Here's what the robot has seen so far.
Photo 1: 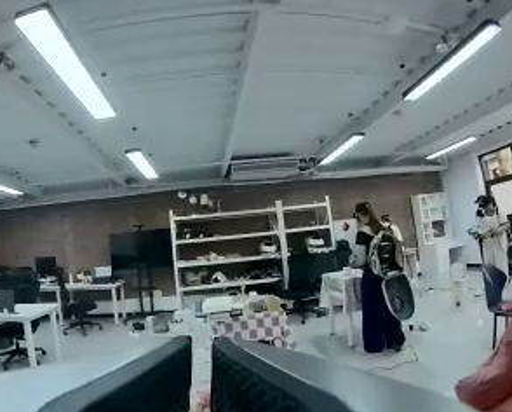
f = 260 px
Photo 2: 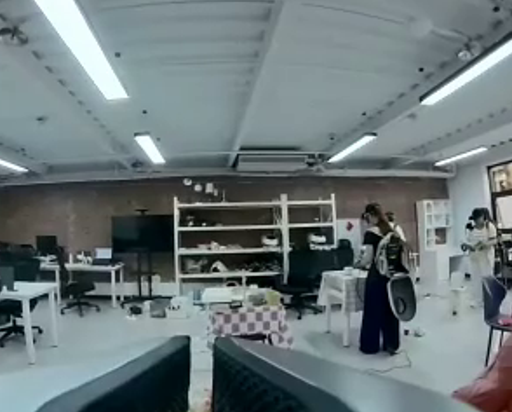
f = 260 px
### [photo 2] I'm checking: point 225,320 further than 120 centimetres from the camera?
yes

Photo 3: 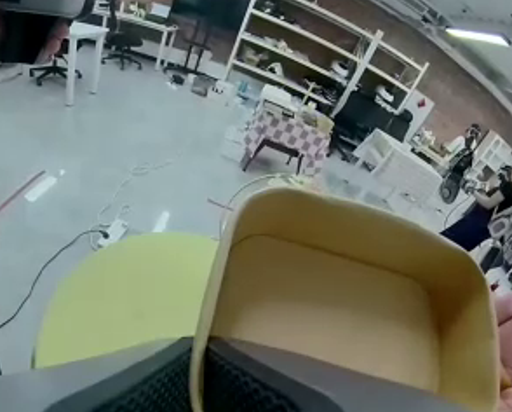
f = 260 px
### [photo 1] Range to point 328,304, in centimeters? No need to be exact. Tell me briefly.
Depth: 338 centimetres.

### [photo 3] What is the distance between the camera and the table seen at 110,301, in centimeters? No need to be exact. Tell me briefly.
Somewhere near 46 centimetres.

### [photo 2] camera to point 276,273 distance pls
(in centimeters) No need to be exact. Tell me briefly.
474 centimetres, roughly.

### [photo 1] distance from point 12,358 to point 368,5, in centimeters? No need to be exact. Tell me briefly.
Around 523 centimetres, point to point.

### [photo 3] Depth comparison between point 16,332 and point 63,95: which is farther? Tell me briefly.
point 63,95

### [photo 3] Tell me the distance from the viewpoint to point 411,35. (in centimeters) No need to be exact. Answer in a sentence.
I'd estimate 409 centimetres.

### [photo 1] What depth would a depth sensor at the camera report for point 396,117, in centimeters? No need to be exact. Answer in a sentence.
It's about 390 centimetres away.

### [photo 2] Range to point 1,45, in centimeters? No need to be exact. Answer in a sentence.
It's about 119 centimetres away.

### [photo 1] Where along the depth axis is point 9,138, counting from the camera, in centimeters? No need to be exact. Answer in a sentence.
I'd say 248 centimetres.

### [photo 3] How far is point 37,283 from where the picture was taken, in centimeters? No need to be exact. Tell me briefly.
Maybe 99 centimetres.

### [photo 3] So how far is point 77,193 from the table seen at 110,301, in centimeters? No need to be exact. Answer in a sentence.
It's about 140 centimetres.

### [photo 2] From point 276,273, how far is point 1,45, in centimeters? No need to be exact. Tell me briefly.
481 centimetres

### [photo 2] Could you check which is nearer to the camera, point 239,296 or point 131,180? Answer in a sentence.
The closer one is point 239,296.

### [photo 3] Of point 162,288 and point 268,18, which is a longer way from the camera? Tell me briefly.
Point 268,18, I'd say.

